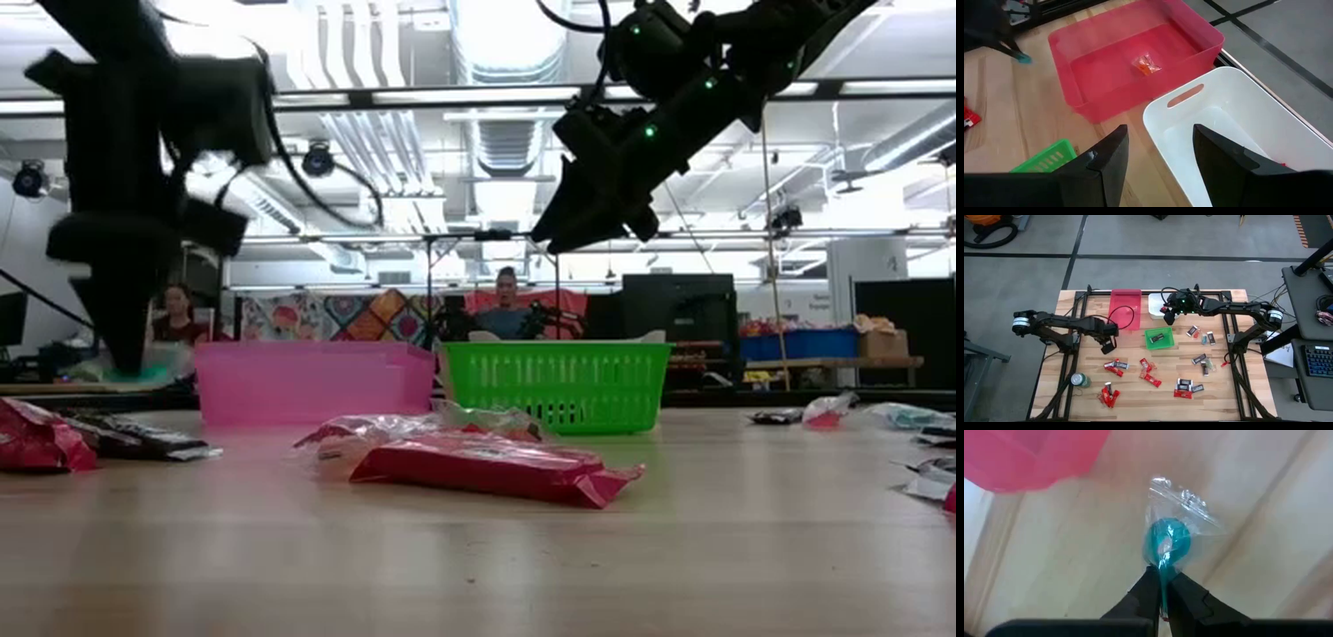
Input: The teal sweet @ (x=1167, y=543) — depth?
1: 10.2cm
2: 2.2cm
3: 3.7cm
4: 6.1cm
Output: 1
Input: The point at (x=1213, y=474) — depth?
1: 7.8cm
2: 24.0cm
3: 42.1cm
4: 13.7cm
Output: 4
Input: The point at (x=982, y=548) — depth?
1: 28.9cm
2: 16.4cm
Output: 2
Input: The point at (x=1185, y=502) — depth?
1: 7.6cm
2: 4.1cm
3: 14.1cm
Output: 3
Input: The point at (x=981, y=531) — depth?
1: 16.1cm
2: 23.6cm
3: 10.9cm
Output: 1
